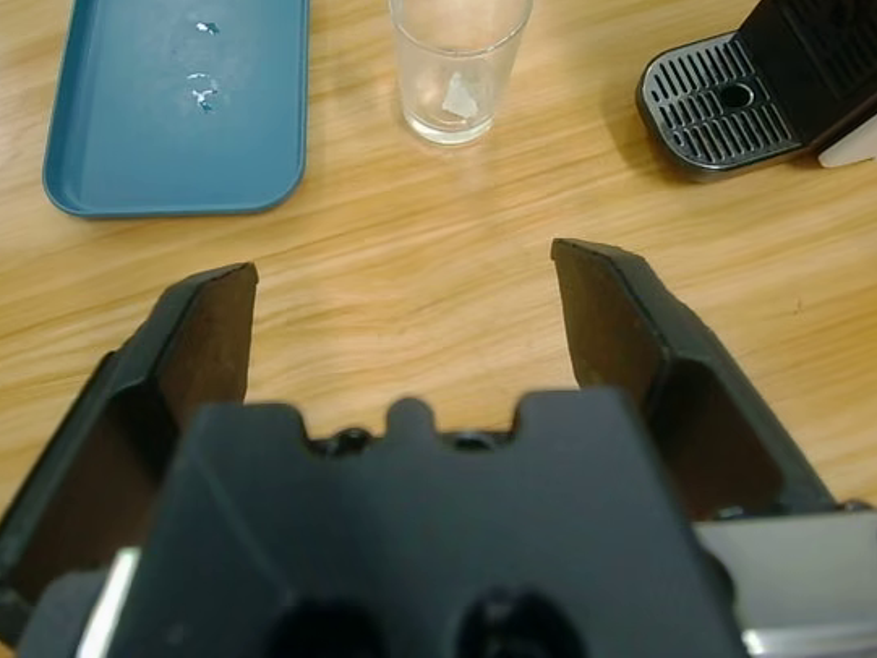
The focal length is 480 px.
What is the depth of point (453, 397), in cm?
27.5
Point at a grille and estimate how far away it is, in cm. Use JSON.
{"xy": [847, 2], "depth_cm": 22.1}
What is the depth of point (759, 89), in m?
0.282
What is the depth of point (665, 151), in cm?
28.2
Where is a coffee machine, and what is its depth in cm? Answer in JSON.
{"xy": [809, 78], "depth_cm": 25.4}
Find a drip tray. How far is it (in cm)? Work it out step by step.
Pixel: (709, 107)
Opposite edges: (674, 48), (743, 168)
Apparent span = sqrt((743 - 674)^2 + (168 - 48)^2) = 138 px
True span: about 8.4 cm
Distance = focal length * true span / apparent span = 480 * 8.4 / 138 = 29.2 cm
